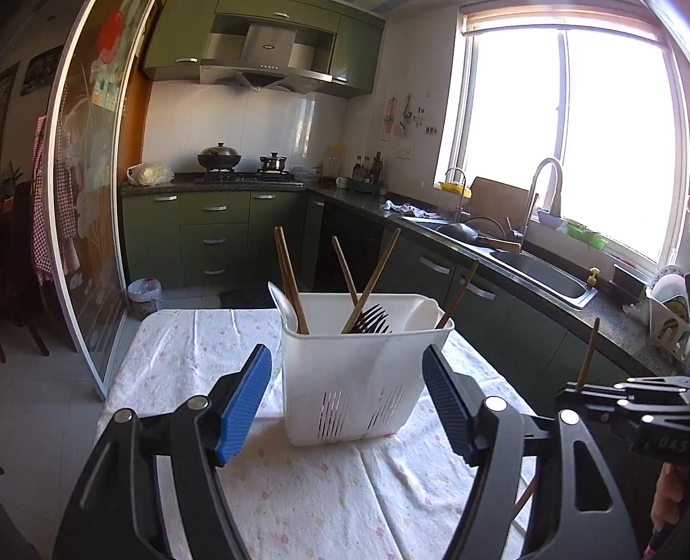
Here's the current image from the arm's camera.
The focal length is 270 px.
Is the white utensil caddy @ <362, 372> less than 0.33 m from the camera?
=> yes
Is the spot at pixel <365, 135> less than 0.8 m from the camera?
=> no
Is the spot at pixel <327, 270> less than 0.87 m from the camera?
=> no
